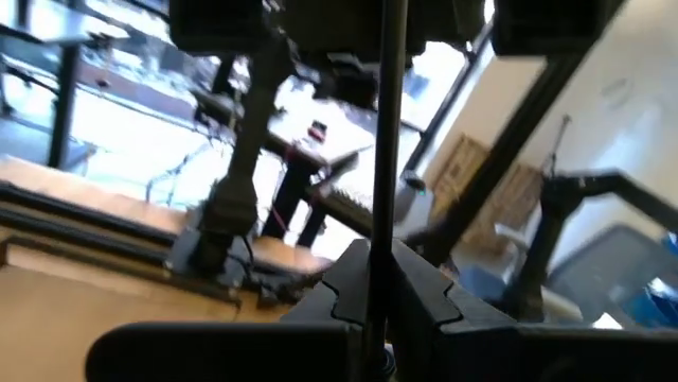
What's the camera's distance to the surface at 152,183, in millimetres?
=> 2109mm, roughly.
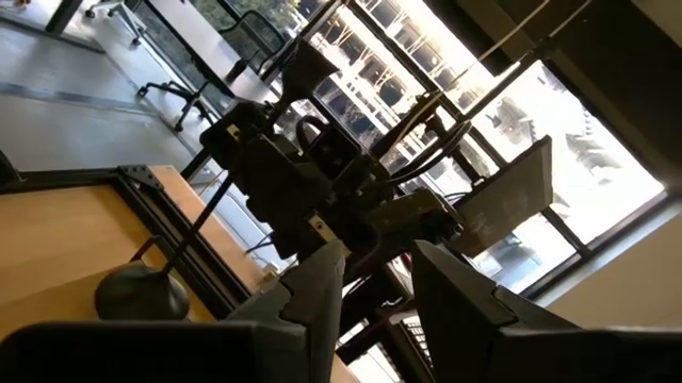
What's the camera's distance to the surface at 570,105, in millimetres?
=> 3210mm, roughly.
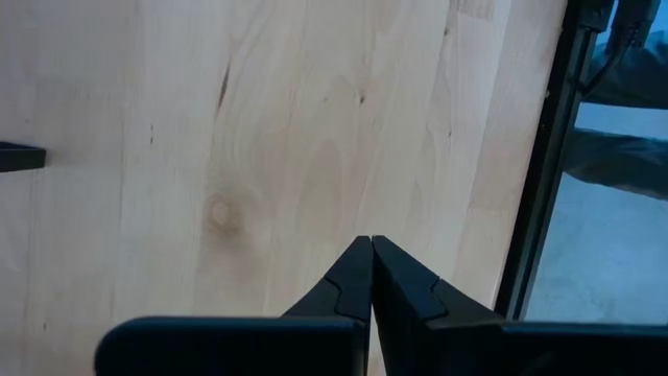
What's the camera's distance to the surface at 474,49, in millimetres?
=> 237mm, roughly.
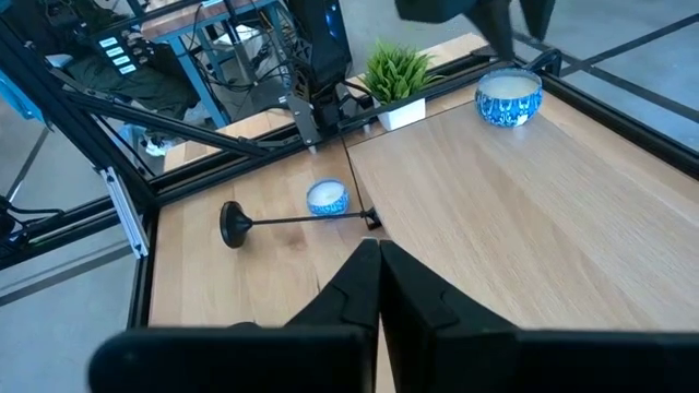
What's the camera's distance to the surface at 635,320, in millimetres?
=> 215mm, roughly.
